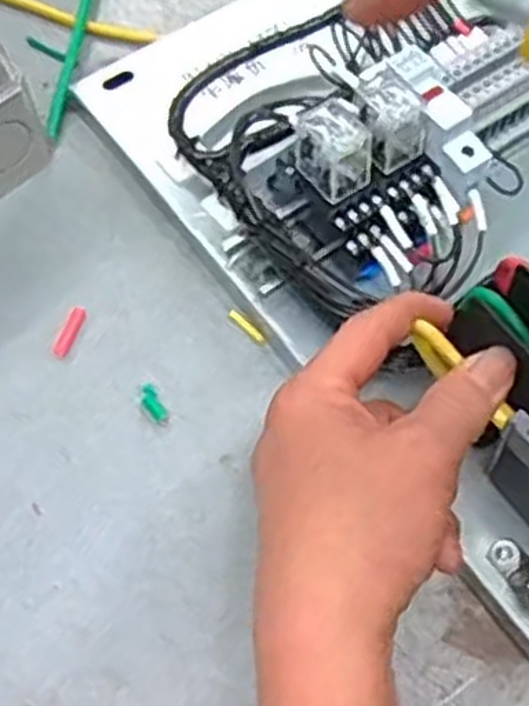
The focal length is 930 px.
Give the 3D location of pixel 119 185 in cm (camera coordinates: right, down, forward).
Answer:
(-7.7, -8.9, 49.0)

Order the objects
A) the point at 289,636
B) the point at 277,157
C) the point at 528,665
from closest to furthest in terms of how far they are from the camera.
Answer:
the point at 289,636 → the point at 528,665 → the point at 277,157

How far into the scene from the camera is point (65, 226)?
48.2cm

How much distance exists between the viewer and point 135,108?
0.499 m

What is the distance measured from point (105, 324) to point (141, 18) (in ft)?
0.695

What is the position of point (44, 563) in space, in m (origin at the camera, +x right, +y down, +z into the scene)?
(-0.095, 0.090, 0.401)

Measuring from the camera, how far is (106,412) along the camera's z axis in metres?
0.434

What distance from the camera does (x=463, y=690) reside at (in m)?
0.368

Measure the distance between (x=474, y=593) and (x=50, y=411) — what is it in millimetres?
207

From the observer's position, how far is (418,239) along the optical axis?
0.429 meters

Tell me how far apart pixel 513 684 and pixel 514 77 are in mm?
268

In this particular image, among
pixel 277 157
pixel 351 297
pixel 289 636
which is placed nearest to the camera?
pixel 289 636

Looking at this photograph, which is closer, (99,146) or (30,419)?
(30,419)

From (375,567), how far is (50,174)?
298 millimetres

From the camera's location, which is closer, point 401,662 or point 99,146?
point 401,662

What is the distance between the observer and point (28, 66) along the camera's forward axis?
21.09 inches

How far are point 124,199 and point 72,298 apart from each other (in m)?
0.063

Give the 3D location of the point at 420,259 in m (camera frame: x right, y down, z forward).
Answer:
(0.072, -0.043, 0.427)

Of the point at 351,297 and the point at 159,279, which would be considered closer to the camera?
the point at 351,297

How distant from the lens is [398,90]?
1.348ft

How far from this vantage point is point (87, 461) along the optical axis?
0.423 metres

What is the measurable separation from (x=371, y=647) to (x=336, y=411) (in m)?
0.086

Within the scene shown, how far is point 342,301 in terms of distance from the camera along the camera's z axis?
0.417 metres
